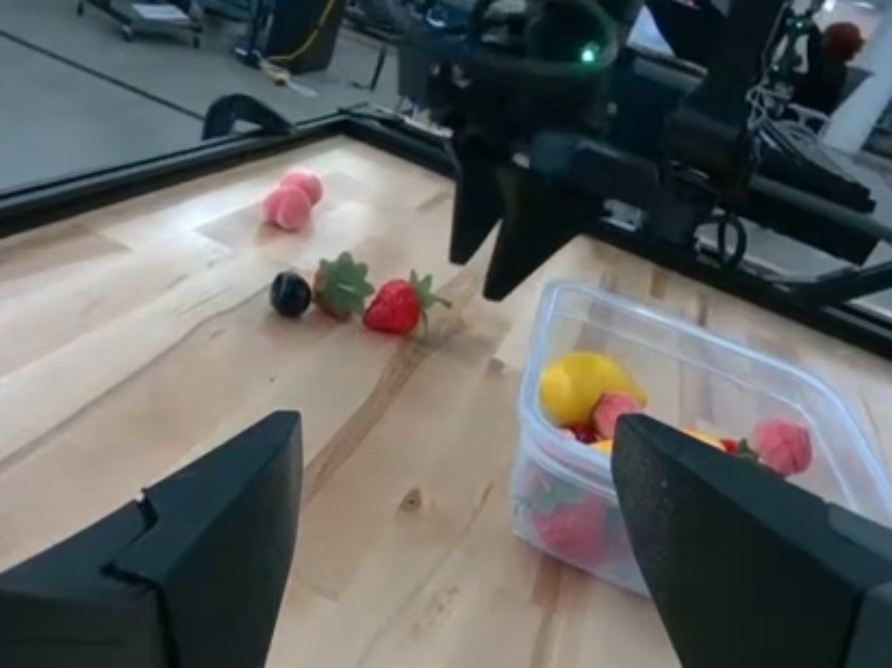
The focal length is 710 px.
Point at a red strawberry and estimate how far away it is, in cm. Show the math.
Position in the image: (402, 302)
Edge pixels: (370, 328), (431, 284)
Apparent size = sqrt((431 - 370)^2 + (328 - 284)^2) = 75 px
Real size: about 5.1 cm
Distance from the camera = focal length * real size / apparent size = 710 * 5.1 / 75 = 48.3 cm
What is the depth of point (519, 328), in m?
0.520
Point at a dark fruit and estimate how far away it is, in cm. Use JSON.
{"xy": [291, 293], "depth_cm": 43.4}
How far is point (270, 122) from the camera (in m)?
0.716
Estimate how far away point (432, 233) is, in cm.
64.1
